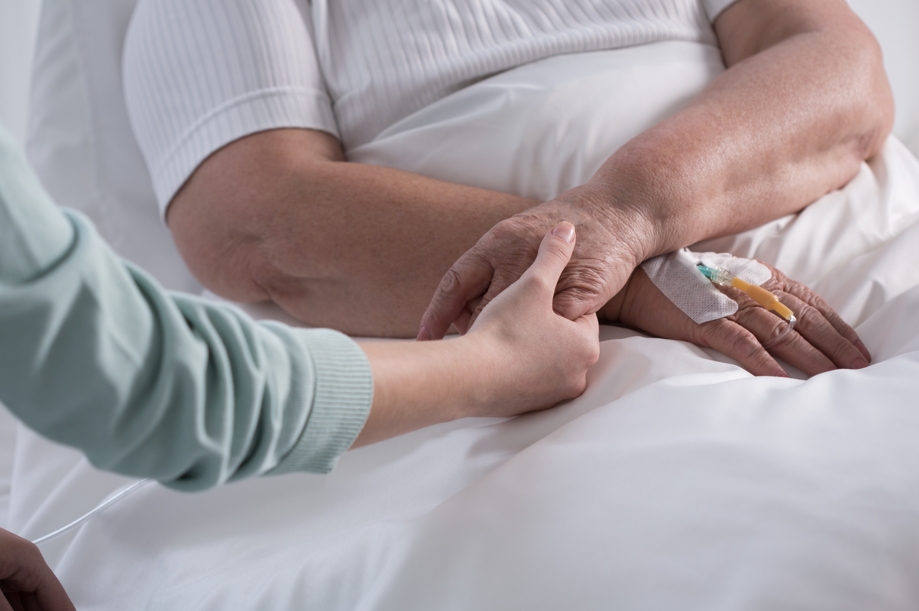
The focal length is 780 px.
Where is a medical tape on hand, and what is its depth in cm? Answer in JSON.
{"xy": [697, 284], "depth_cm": 53.6}
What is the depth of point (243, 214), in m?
0.629
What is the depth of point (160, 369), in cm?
30.2
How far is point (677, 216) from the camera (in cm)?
54.3
